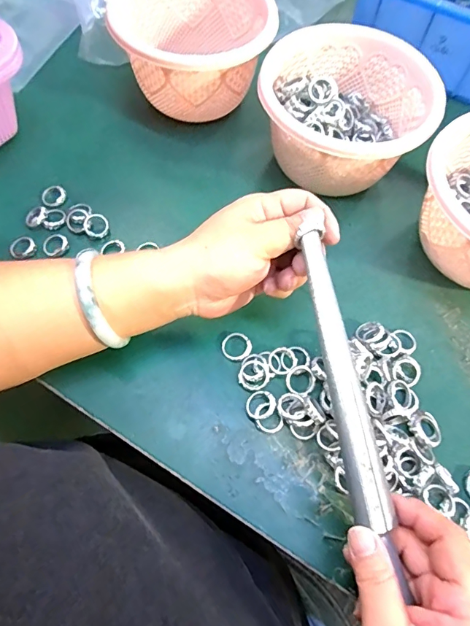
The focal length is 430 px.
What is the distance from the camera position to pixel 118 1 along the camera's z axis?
16.16 inches

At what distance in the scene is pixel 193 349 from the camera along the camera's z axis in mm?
338

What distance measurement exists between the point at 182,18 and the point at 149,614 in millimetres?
511

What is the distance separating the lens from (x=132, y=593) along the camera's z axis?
17.4 centimetres

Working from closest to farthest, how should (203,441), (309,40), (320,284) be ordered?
(320,284)
(203,441)
(309,40)

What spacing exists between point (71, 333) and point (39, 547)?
137 mm

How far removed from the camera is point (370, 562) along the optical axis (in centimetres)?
22.8

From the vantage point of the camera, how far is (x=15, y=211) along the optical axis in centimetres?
37.4

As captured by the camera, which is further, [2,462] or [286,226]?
[286,226]

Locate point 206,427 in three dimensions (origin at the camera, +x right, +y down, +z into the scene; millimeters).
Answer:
(-21, 83, 310)

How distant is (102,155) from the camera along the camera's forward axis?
41.7 cm

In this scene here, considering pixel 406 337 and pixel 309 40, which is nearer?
pixel 406 337

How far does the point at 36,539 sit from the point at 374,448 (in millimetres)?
179

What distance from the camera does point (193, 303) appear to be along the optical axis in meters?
0.282

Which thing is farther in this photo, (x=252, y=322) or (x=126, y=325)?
(x=252, y=322)

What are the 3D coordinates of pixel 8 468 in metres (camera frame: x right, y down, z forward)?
(-0.097, 0.067, 0.183)

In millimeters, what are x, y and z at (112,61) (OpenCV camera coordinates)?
(-135, -277, 469)

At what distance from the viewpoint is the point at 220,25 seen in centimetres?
45.0

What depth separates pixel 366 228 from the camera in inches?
15.48

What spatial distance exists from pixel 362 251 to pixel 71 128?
1.030 feet

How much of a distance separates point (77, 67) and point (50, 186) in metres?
0.170

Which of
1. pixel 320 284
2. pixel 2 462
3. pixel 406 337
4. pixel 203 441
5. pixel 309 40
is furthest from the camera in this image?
pixel 309 40

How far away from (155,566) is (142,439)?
11.6 cm
